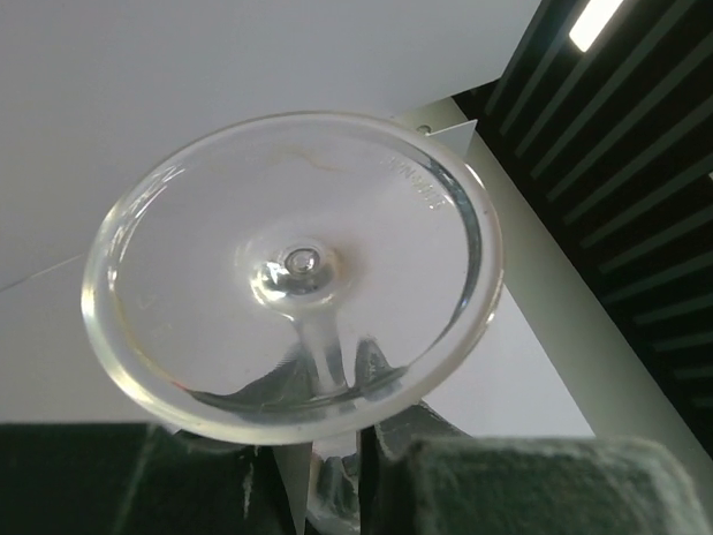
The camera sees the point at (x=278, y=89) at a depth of 0.728 metres.
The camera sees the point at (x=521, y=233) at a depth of 2.268 metres.
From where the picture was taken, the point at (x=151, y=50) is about 0.557 metres away.
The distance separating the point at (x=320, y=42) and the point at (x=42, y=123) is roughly 0.400 metres.
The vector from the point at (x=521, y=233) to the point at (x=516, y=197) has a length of 0.209 metres.
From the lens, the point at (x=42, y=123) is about 0.565 metres away.
